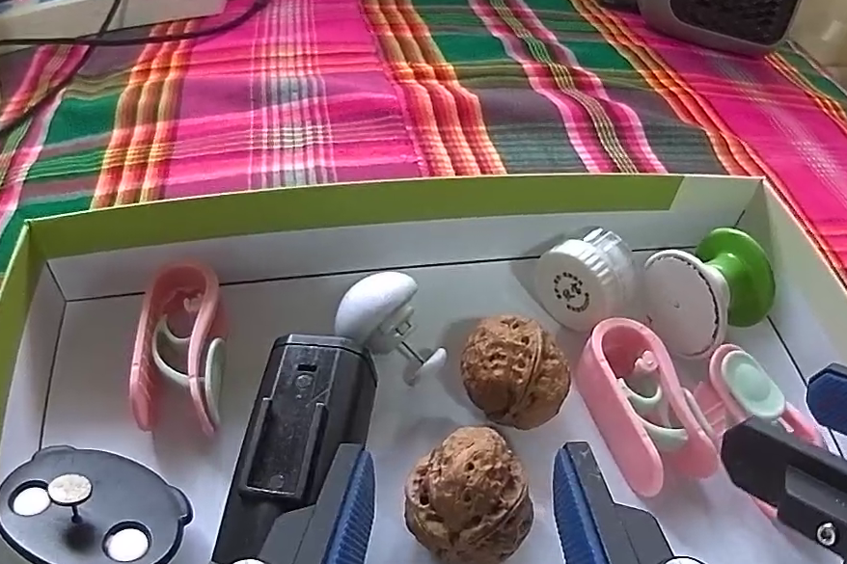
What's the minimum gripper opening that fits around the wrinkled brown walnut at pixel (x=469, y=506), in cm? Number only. 2.8
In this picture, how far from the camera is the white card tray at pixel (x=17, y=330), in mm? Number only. 125
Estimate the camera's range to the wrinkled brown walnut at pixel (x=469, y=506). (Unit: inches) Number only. 4.5
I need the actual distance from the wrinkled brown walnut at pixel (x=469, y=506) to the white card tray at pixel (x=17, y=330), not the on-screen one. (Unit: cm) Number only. 12.4
